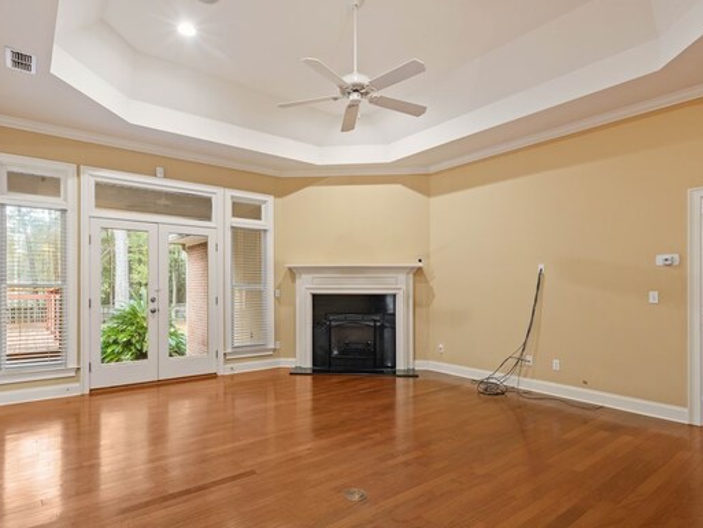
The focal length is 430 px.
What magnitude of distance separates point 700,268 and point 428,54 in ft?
11.0

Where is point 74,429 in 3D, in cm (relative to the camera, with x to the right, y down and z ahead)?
(-248, 149, 378)

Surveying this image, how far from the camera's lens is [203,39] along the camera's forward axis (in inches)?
169

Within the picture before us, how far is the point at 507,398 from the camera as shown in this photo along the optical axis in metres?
4.95

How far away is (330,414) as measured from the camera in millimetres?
4295

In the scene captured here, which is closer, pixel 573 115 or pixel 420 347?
pixel 573 115

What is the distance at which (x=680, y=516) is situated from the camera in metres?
2.48

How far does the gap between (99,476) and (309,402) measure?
224 centimetres

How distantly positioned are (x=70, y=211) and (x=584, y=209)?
19.2ft

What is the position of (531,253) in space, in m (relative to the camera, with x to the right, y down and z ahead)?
(2.19, -0.13, 5.37)

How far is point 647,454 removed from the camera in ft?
11.0

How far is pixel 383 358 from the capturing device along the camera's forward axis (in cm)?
642

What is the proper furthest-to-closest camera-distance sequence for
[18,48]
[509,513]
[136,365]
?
1. [136,365]
2. [18,48]
3. [509,513]

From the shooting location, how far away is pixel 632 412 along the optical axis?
442cm

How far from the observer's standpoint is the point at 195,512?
245 centimetres

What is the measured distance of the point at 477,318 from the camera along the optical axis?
234 inches

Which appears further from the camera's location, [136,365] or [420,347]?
[420,347]

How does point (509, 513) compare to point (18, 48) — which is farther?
point (18, 48)

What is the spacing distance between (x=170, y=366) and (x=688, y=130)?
6.28 metres

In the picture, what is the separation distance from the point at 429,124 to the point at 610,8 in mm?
2319

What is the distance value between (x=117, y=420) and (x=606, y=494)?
406cm

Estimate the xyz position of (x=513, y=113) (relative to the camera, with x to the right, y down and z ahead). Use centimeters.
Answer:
(179, -167, 490)

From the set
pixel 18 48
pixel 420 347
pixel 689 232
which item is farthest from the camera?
pixel 420 347
